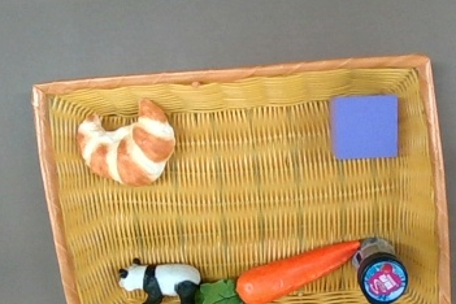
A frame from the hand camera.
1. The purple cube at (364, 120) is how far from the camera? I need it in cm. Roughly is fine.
49 cm
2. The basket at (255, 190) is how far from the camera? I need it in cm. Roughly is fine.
56 cm
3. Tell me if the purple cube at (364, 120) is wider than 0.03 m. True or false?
true
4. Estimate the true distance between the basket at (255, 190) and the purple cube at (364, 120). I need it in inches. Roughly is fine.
6 in
